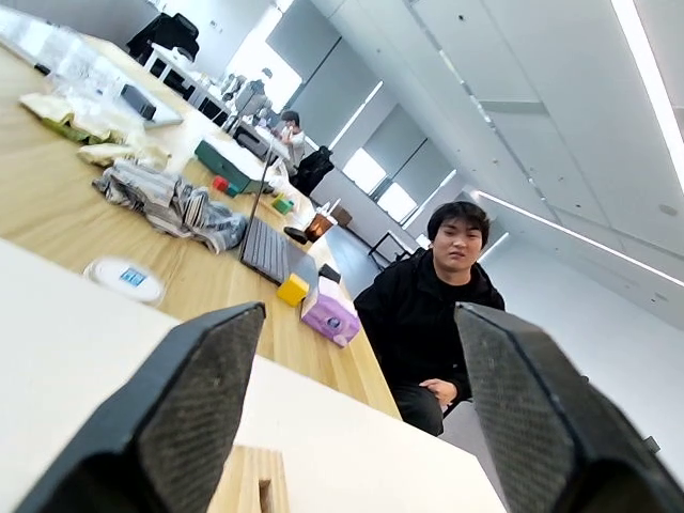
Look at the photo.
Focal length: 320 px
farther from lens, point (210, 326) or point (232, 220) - point (232, 220)
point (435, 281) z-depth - 103.4 cm
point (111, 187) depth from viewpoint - 52.7 cm
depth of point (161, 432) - 5.3 cm
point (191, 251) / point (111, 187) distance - 15.3 cm
